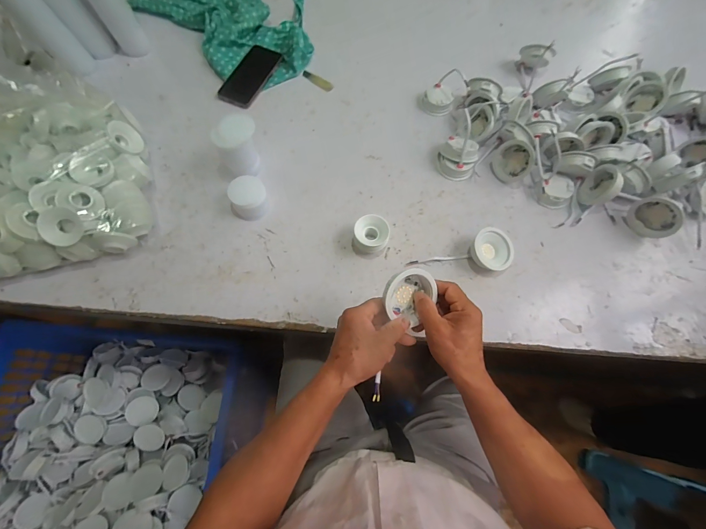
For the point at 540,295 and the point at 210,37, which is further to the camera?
the point at 210,37

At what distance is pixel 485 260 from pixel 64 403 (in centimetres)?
105.3

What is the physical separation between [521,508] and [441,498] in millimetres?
95

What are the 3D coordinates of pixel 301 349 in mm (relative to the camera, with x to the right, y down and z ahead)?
(-108, 176, 649)

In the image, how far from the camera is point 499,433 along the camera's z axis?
0.344 m

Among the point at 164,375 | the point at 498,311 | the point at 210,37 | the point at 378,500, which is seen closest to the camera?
the point at 378,500

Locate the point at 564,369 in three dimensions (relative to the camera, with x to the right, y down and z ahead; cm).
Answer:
(75.8, 37.9, 111.6)

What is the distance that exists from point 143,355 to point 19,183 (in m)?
0.587

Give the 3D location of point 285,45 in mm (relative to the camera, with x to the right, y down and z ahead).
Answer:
(-153, -497, 705)

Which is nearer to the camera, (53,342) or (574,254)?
(574,254)

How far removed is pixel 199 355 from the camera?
92.2 cm

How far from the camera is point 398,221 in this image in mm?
560

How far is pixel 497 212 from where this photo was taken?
0.572m

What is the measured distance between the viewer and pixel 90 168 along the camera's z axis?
1.672 ft

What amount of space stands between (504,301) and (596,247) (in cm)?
20.5

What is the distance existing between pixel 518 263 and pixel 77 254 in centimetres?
70.8

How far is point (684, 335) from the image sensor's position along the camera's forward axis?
0.491 meters

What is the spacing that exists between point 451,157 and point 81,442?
3.649 ft

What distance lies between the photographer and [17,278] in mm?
505

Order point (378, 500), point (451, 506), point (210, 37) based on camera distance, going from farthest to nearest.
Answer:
point (210, 37) → point (451, 506) → point (378, 500)

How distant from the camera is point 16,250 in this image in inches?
18.64

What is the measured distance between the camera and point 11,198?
465 mm

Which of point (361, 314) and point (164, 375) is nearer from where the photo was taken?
point (361, 314)
